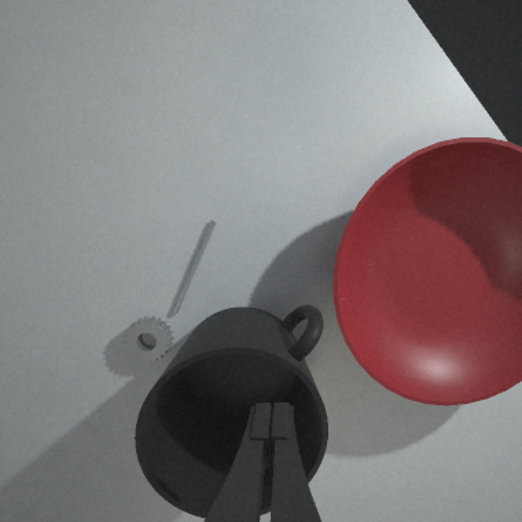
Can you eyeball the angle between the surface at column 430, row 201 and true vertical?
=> Around 63°
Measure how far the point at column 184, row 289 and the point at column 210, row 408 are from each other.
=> Around 10.1 centimetres
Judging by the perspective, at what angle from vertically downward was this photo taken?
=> Around 5°
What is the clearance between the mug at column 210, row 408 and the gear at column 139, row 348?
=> Around 0.9 centimetres
